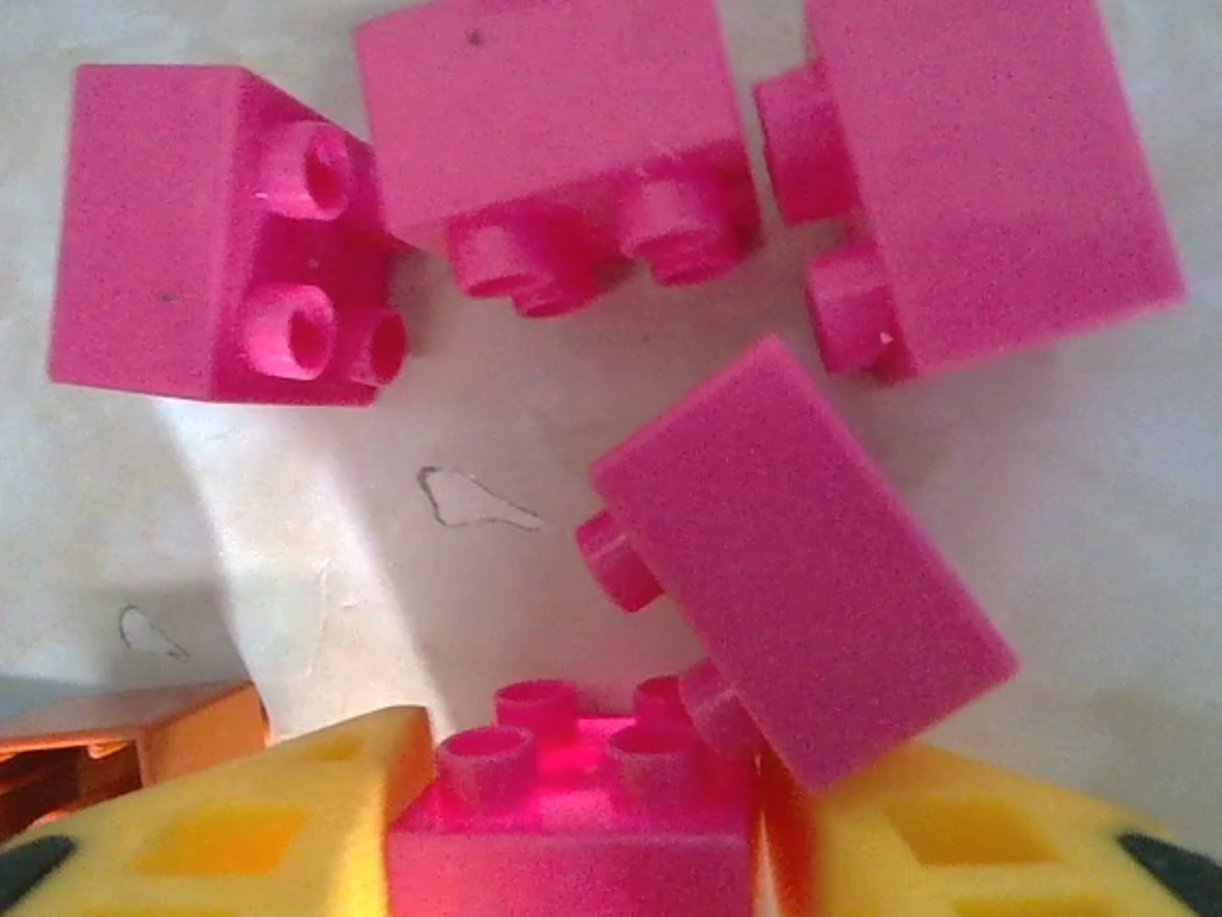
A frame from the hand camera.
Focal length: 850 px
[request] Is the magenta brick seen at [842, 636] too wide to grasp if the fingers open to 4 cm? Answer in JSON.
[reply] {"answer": false}
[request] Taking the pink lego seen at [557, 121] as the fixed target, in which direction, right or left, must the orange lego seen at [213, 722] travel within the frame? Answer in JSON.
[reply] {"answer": "right"}
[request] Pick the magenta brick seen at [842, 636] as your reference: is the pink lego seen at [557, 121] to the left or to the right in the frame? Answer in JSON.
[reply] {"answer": "left"}
